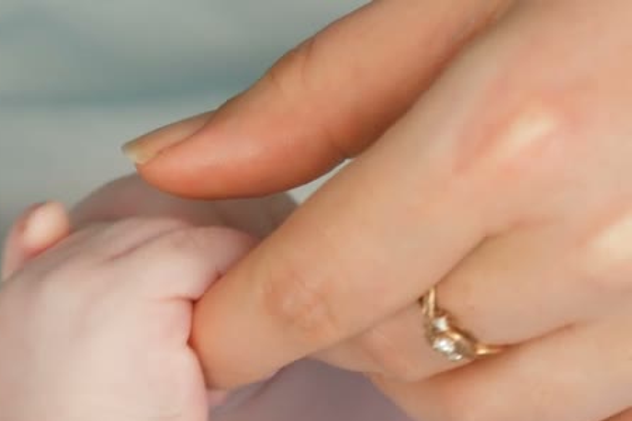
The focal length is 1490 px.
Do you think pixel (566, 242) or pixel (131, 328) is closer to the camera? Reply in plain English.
Pixel (566, 242) is in front.

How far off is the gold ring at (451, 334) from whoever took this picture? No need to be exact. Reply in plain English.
The camera is 0.26 m from the gold ring at (451, 334).

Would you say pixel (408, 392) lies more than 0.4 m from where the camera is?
no

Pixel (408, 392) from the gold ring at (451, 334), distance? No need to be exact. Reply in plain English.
0.03 m

